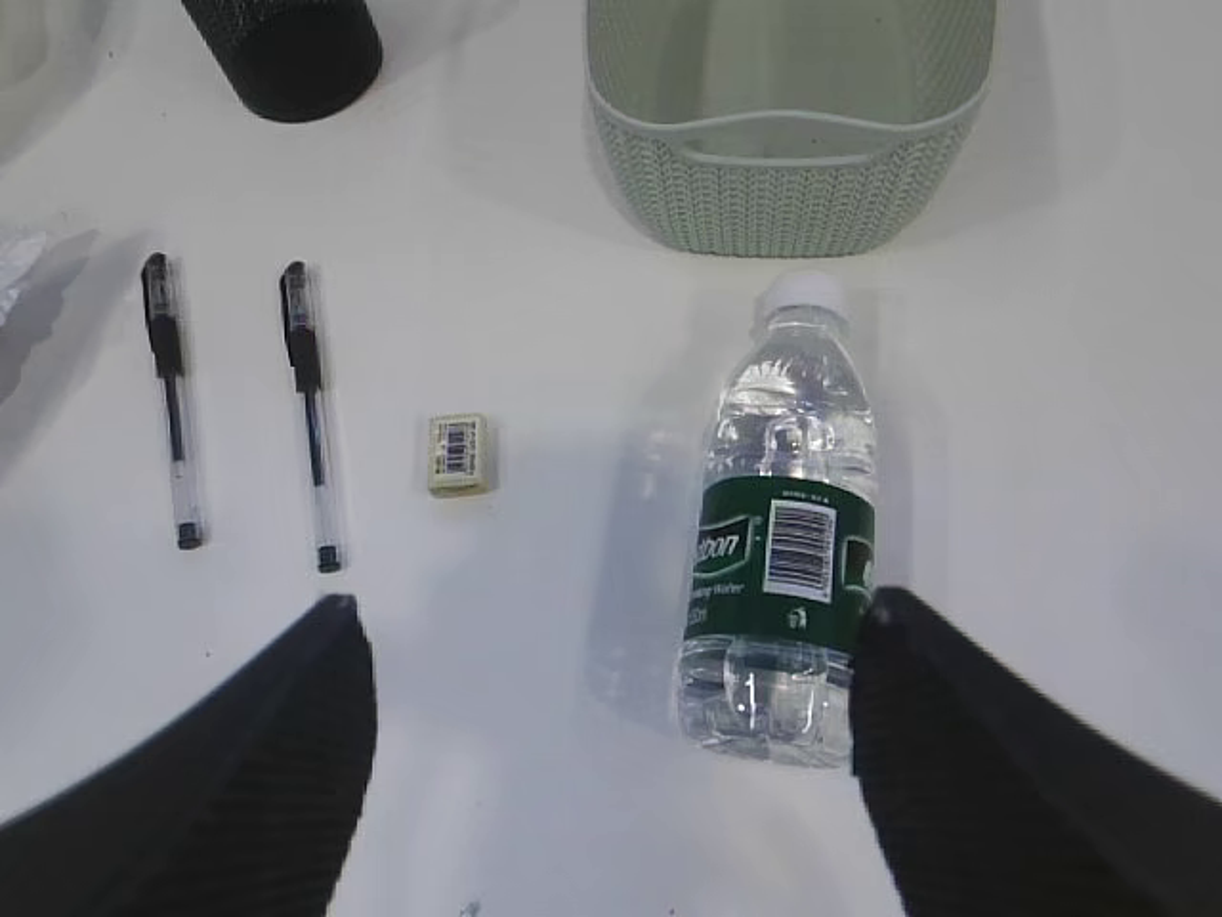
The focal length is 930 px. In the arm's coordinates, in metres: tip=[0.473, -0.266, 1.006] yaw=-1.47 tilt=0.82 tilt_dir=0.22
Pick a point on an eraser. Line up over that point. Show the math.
Eraser: at (457, 455)
Spot straight below the gripper: (673, 733)
Offset right in the picture ~ -0.082 m
Offset up in the picture ~ 0.107 m
Picture right, in the arm's axes = (cos(yaw), sin(yaw)) = (cos(-1.47), sin(-1.47)) = (0.101, -0.995)
Picture up, in the arm's axes = (-sin(yaw), cos(yaw)) = (0.995, 0.101)
Move = offset right * picture right + offset up * picture up = -0.082 * (0.101, -0.995) + 0.107 * (0.995, 0.101) = (0.098, 0.092) m
New position = tip + move = (0.473, -0.266) + (0.098, 0.092) = (0.571, -0.174) m
Distance to move = sqrt(0.098**2 + 0.092**2) = 0.134 m
Lined up before the move (within 0.02 m)? 0.134 >= 0.02, so no
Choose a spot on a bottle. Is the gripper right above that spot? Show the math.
Bottle: at (787, 516)
Spot straight below the gripper: (673, 733)
Offset right in the picture ~ 0.040 m
Offset up in the picture ~ 0.061 m
Picture right, in the arm's axes = (cos(yaw), sin(yaw)) = (cos(-1.47), sin(-1.47)) = (0.101, -0.995)
Picture up, in the arm's axes = (-sin(yaw), cos(yaw)) = (0.995, 0.101)
Move = offset right * picture right + offset up * picture up = 0.040 * (0.101, -0.995) + 0.061 * (0.995, 0.101) = (0.065, -0.034) m
New position = tip + move = (0.473, -0.266) + (0.065, -0.034) = (0.538, -0.300) m
Distance to move = sqrt(0.065**2 + (-0.034)**2) = 0.073 m
Lined up (within 0.02 m)? 0.073 >= 0.02, so no
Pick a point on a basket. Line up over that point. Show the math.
Basket: at (783, 190)
Spot straight below the gripper: (673, 733)
Offset right in the picture ~ 0.051 m
Offset up in the picture ~ 0.192 m
Picture right, in the arm's axes = (cos(yaw), sin(yaw)) = (cos(-1.47), sin(-1.47)) = (0.101, -0.995)
Picture up, in the arm's axes = (-sin(yaw), cos(yaw)) = (0.995, 0.101)
Move = offset right * picture right + offset up * picture up = 0.051 * (0.101, -0.995) + 0.192 * (0.995, 0.101) = (0.196, -0.031) m
New position = tip + move = (0.473, -0.266) + (0.196, -0.031) = (0.669, -0.297) m
Distance to move = sqrt(0.196**2 + (-0.031)**2) = 0.198 m
Lined up before the move (within 0.02 m)? 0.198 >= 0.02, so no
